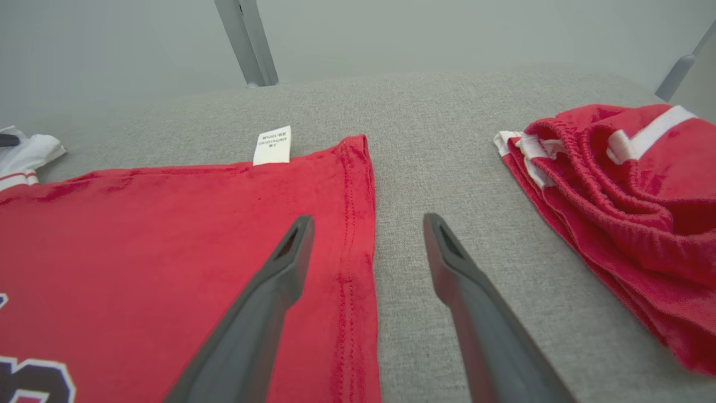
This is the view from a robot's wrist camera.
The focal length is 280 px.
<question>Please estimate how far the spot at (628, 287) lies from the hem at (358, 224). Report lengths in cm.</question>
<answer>Around 13.3 cm</answer>
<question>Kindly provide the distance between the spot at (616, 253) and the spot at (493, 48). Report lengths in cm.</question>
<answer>Around 57.4 cm</answer>
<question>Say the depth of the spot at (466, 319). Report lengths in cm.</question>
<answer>Around 7.0 cm</answer>
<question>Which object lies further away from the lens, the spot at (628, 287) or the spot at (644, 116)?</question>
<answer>The spot at (644, 116)</answer>
